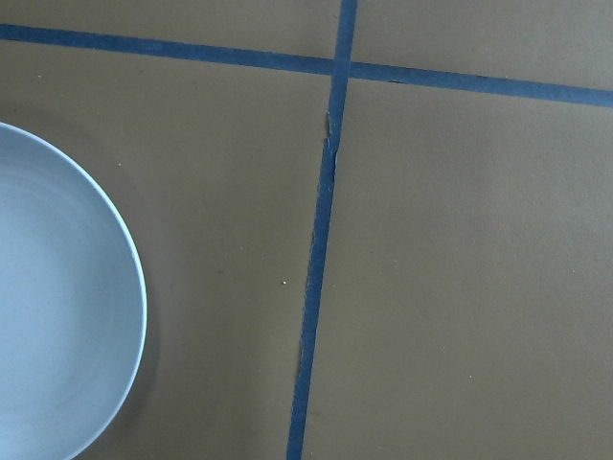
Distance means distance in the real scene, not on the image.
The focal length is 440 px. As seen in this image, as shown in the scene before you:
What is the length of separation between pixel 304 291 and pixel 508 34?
0.678 feet

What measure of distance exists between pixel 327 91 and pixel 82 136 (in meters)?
0.159

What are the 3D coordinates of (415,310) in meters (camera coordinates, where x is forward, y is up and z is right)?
(0.288, -0.053, 0.070)

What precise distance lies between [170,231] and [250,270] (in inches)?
2.29

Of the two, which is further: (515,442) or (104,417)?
(515,442)

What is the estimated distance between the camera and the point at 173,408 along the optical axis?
0.970ft

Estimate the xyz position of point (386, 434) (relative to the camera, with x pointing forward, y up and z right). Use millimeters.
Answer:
(294, -137, 52)

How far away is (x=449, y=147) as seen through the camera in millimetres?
281

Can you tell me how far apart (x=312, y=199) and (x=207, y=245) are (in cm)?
7.5

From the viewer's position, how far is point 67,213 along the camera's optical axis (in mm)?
280

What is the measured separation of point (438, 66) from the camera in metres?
0.278

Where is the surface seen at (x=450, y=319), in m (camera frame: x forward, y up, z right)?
(0.288, -0.059, 0.093)

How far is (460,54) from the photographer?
0.277 m

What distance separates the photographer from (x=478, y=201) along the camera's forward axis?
283mm

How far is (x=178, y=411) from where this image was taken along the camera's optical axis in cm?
29.6

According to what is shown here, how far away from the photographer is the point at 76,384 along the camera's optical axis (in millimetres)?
284

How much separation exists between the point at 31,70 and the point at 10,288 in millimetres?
141

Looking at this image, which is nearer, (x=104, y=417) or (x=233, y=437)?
(x=104, y=417)

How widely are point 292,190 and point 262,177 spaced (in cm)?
2.1

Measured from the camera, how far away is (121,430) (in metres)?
0.298
